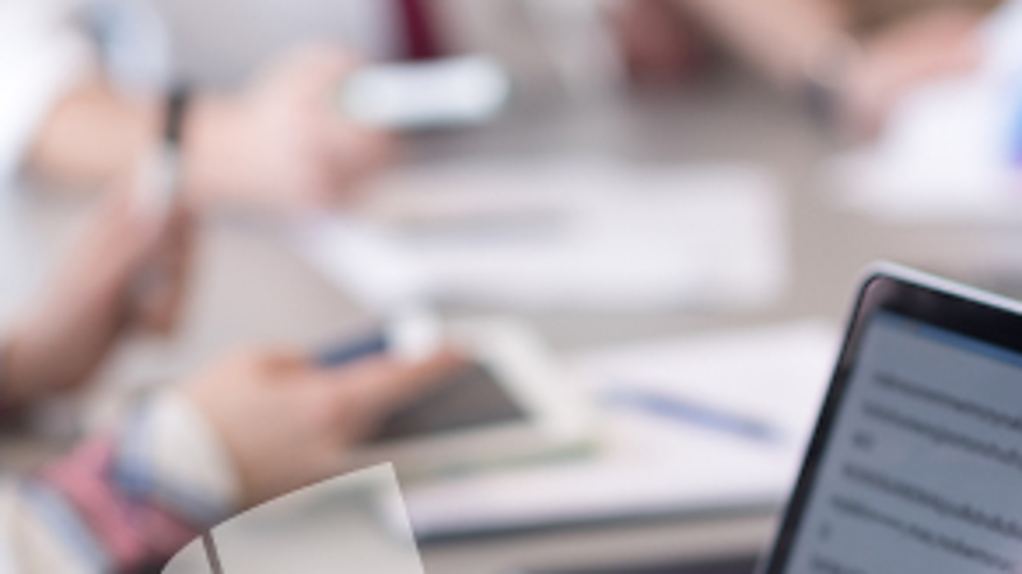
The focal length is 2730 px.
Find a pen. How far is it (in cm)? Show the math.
Location: (694, 414)
Opposite edges: (607, 393), (782, 435)
Span in the image = sqrt((782 - 607)**2 + (435 - 393)**2) = 180 px
True span ~ 9.7 cm
Distance = focal length * true span / span in the image = 2730 * 9.7 / 180 = 147.1 cm
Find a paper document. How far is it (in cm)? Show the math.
Location: (561, 236)
Opposite edges: (299, 239), (782, 232)
Span in the image = sqrt((782 - 299)**2 + (239 - 232)**2) = 483 px
True span ~ 31.3 cm
Distance = focal length * true span / span in the image = 2730 * 31.3 / 483 = 176.9 cm
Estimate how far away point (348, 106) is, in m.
1.84
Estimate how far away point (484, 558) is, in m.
1.30
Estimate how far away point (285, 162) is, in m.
1.82
